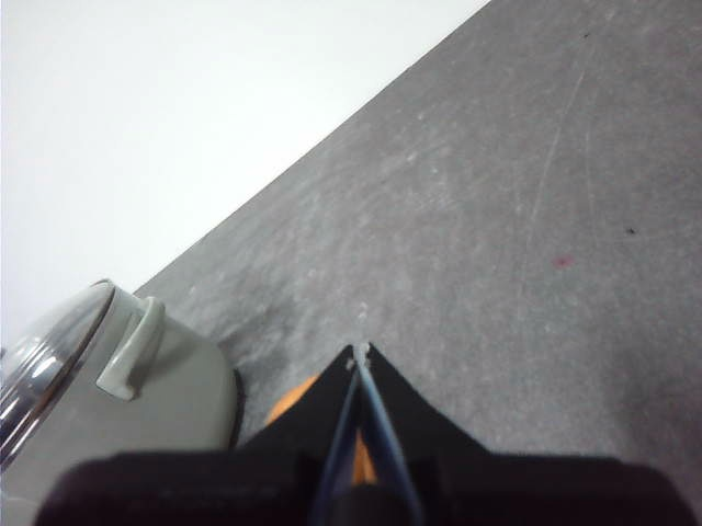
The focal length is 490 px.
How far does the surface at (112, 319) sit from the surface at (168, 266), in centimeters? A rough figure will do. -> around 66 cm
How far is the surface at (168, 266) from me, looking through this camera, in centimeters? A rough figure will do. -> around 97 cm
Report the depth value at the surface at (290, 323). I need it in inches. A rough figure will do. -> around 18 in
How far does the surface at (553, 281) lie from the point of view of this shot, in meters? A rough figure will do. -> around 0.27 m
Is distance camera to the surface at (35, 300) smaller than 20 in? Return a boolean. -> false
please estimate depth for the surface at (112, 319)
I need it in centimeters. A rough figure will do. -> around 34 cm
